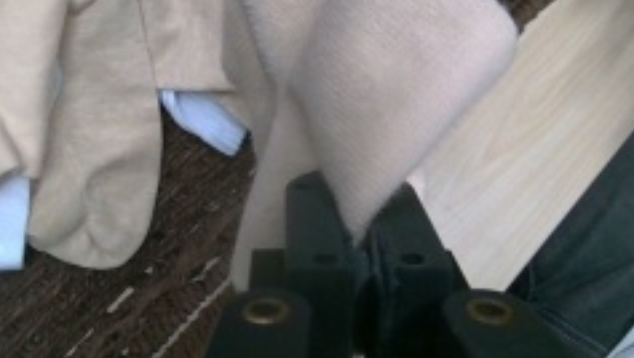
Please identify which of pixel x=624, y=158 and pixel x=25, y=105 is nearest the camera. pixel x=25, y=105
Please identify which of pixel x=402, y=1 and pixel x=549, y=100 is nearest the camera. pixel x=402, y=1
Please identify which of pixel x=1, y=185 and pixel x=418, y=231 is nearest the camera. pixel x=418, y=231
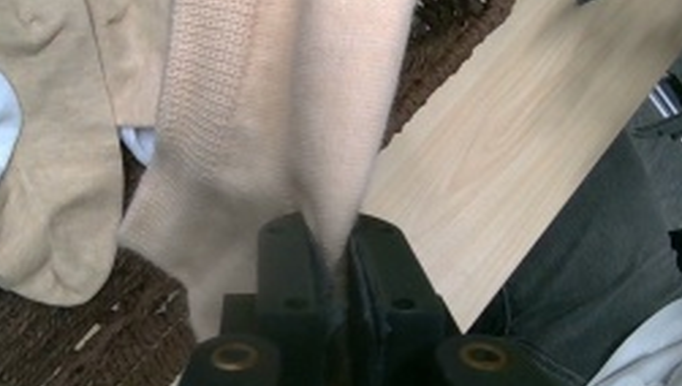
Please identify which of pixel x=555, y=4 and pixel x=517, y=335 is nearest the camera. pixel x=555, y=4
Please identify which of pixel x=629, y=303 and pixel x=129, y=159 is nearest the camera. pixel x=129, y=159
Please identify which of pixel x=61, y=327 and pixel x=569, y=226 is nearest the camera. pixel x=61, y=327
